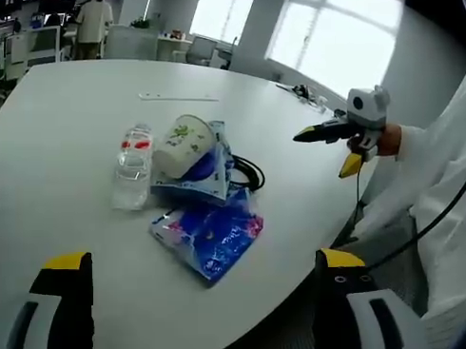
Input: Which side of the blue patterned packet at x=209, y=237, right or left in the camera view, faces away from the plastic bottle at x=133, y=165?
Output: right
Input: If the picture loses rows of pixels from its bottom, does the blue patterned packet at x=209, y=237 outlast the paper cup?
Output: no
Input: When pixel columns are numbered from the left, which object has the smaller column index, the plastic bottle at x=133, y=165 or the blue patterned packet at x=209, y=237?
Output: the plastic bottle
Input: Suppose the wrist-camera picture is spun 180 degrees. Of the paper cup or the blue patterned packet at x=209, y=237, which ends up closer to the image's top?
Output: the blue patterned packet
